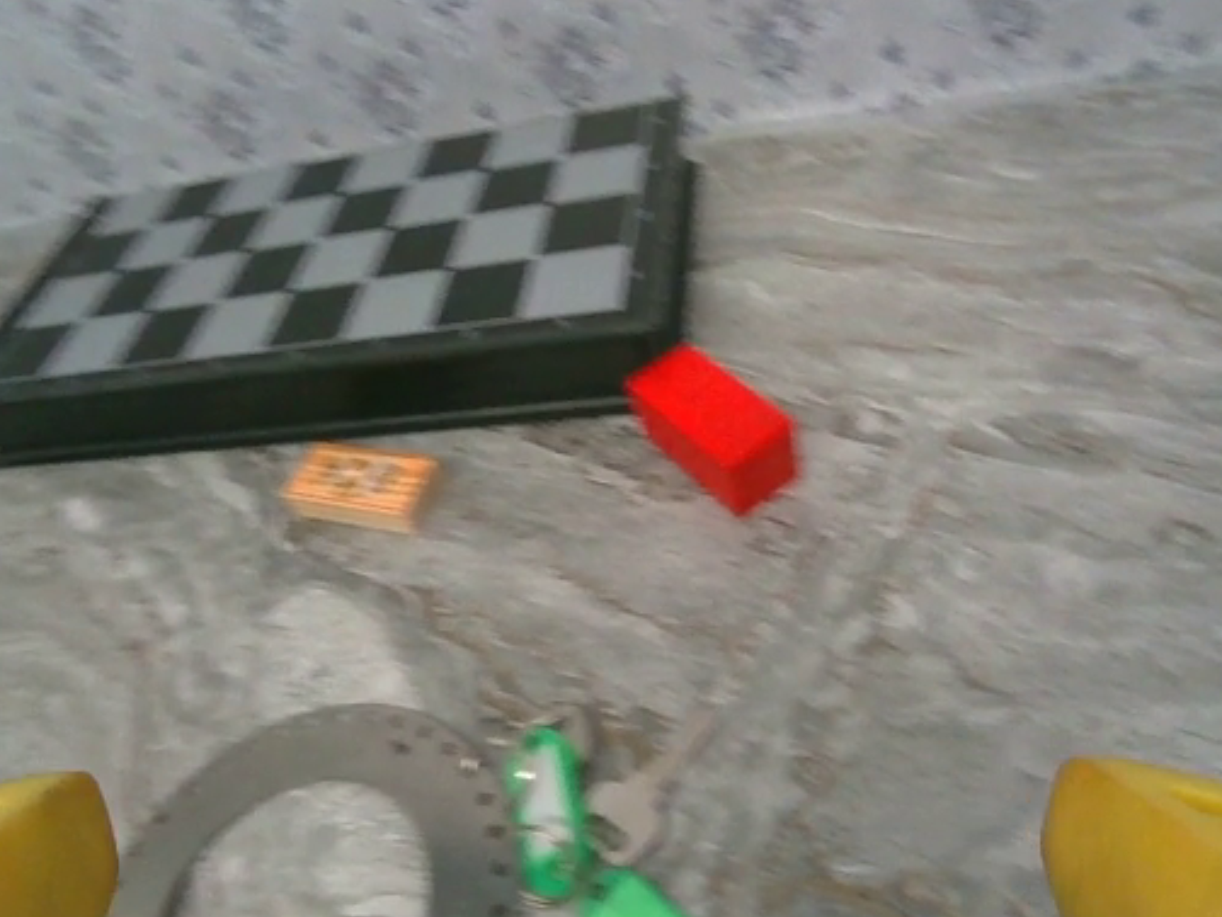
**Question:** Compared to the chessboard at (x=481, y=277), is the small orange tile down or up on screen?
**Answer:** Down.

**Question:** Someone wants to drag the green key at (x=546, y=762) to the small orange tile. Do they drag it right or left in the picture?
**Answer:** Left.

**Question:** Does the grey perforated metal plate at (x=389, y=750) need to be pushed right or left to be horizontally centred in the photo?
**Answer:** Right.

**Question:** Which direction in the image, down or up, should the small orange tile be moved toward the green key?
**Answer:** Down.

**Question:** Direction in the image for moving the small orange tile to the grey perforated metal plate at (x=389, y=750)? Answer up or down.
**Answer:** Down.

